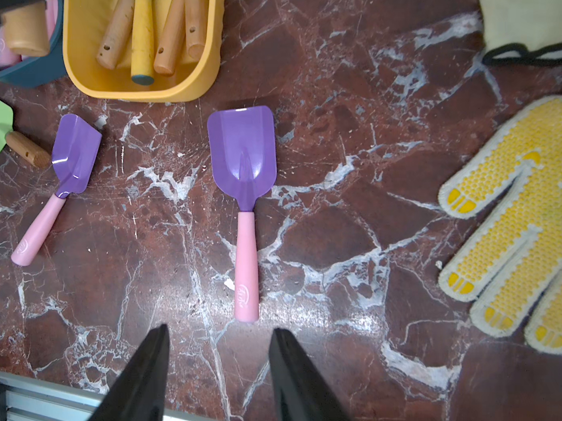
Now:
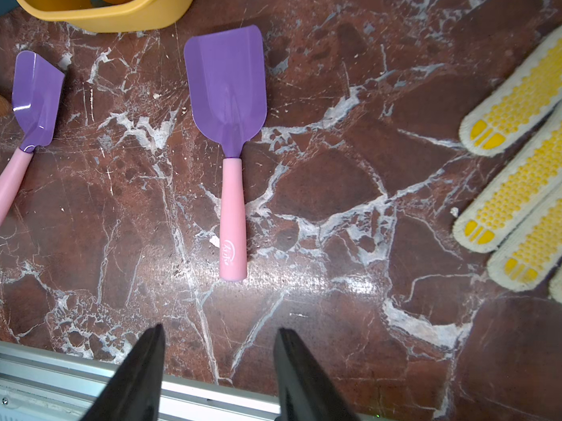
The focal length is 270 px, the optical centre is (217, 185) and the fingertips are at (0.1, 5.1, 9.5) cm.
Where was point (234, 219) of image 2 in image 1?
[248, 265]
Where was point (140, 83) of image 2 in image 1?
[166, 143]
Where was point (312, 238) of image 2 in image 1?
[317, 284]
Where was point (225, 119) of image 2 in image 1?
[240, 177]
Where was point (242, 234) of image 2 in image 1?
[254, 278]
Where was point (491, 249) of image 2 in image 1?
[472, 299]
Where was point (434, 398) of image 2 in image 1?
out of view
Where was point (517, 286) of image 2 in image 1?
[497, 332]
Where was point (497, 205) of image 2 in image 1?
[473, 260]
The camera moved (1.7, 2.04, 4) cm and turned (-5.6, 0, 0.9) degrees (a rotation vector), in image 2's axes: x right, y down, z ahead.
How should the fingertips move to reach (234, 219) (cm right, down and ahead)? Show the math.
In image 1: (248, 265)
Lens distortion: small, but non-square pixels can throw off triangulation
Estimated depth ≈ 24.0 cm
Right of the camera ≈ 1.5 cm
Down from the camera ≈ 2.8 cm
From the fingertips = (right, down, depth) − fingertips = (1.5, 2.8, 24.0) − (0.1, 5.1, 9.5) = (1.4, -2.3, 14.5) cm
Is that point where the fingertips would close? no
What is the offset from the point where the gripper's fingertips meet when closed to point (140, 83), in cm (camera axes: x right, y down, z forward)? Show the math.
In image 1: (166, 143)
Lens distortion: small, but non-square pixels can throw off triangulation
Estimated depth ≈ 27.7 cm
Right of the camera ≈ -7.9 cm
Down from the camera ≈ -9.8 cm
From the fingertips = (right, down, depth) − fingertips = (-7.9, -9.8, 27.7) − (0.1, 5.1, 9.5) = (-8.0, -14.9, 18.2) cm
Is that point where the fingertips would close? no
